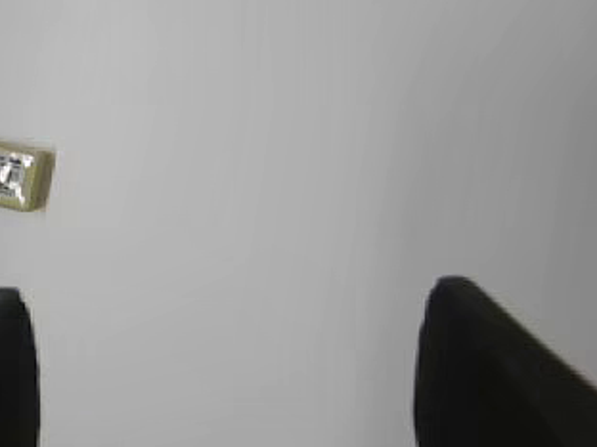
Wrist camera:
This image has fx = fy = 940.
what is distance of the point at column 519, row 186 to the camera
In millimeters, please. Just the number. 313
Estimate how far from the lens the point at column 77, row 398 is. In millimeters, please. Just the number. 330
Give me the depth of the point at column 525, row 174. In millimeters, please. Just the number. 313
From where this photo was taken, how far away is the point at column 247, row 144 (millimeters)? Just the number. 315
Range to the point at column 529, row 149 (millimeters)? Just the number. 312
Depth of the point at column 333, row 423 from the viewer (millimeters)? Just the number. 327
